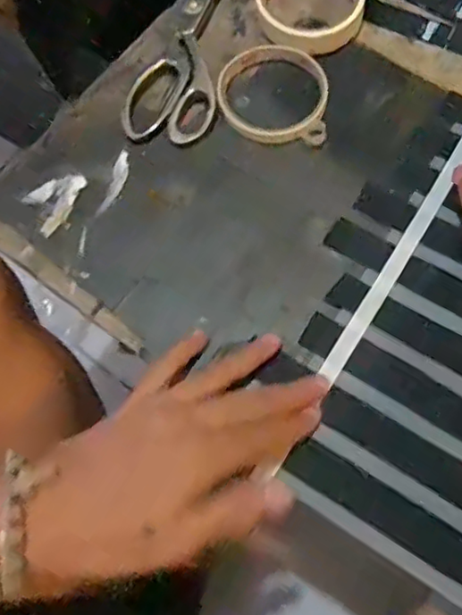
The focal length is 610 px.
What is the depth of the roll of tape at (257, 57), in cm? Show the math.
Endpoints: (216, 95), (329, 95)
Real size ≈ 8.8 cm
Size in pixels = 329 - 216 = 113 px
Distance = focal length × real size / size in pixels = 610 × 8.8 / 113 = 47.5 cm
